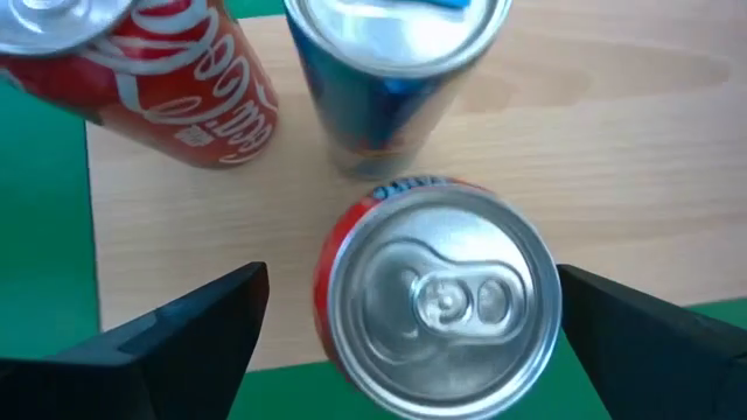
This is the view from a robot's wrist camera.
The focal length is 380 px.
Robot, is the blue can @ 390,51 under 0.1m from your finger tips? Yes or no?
yes
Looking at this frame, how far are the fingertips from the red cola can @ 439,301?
Roughly 2.1cm.
